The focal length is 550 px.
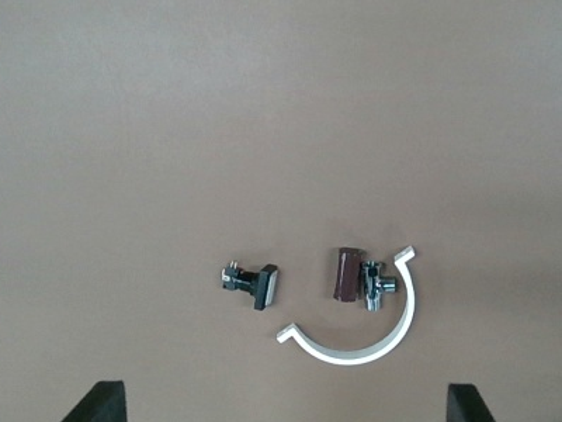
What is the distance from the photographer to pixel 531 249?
636 millimetres

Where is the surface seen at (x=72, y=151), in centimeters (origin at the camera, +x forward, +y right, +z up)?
(68.0, -25.3, 7.3)

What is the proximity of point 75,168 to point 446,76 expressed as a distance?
1.502 ft

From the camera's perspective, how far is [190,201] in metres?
0.674

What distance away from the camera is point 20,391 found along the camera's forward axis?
74.6 centimetres

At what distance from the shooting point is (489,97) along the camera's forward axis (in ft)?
2.007

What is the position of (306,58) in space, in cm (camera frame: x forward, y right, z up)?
(62.9, 3.1, 17.6)

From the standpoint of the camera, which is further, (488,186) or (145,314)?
(145,314)

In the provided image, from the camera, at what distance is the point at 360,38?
2.027 feet

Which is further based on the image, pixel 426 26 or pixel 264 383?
pixel 264 383

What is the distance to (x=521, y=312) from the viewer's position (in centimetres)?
65.1

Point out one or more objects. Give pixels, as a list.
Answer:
- white ring [384,346]

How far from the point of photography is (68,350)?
0.728 metres

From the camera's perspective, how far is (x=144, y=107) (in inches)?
26.02

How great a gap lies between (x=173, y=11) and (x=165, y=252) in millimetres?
287

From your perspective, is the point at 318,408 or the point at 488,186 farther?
the point at 318,408

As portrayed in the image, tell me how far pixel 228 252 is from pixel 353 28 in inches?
12.00

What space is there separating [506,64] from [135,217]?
0.477 metres
